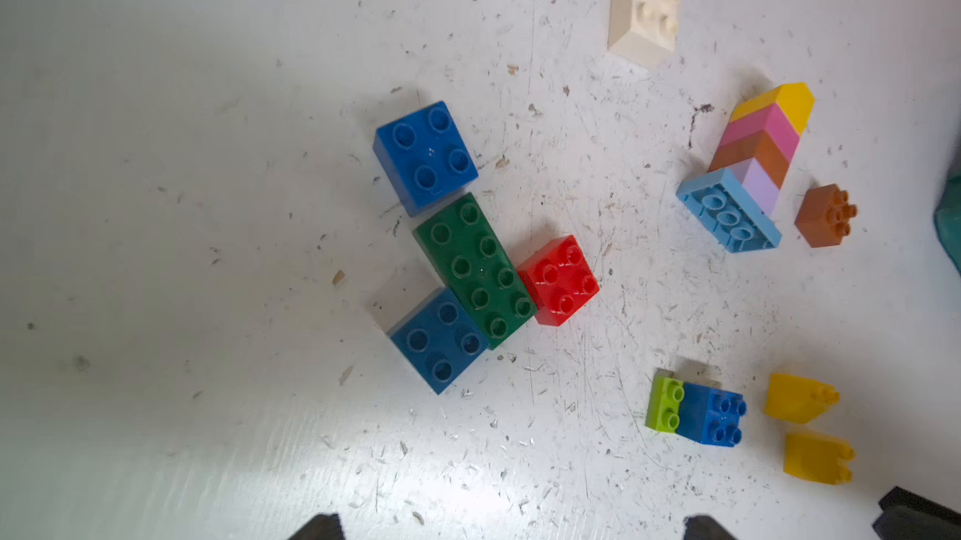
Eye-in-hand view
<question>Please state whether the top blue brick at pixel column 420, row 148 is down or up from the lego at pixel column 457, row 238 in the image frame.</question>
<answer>up</answer>
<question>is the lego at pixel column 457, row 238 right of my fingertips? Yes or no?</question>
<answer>no</answer>
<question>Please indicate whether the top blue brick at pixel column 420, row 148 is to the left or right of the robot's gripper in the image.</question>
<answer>left</answer>
